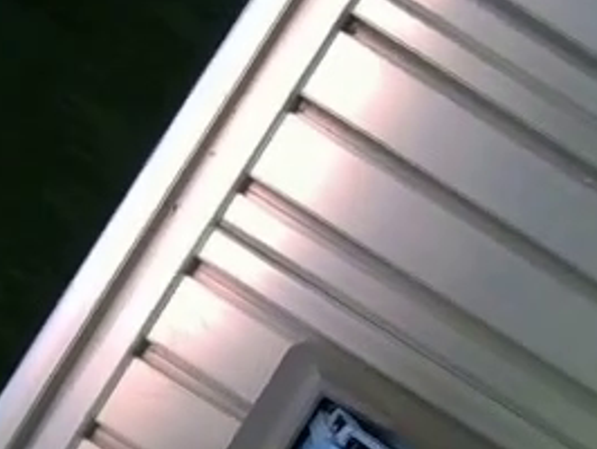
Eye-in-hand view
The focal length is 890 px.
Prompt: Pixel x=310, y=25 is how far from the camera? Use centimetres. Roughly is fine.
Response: 38

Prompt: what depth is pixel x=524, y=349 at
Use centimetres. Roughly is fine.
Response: 36

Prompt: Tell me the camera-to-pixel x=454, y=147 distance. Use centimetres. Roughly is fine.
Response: 37

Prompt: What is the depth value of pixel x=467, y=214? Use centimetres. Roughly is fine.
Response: 37

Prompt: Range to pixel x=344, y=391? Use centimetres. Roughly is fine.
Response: 35

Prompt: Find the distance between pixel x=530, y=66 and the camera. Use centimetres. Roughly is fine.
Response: 38

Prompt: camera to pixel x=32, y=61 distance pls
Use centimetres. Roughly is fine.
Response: 121

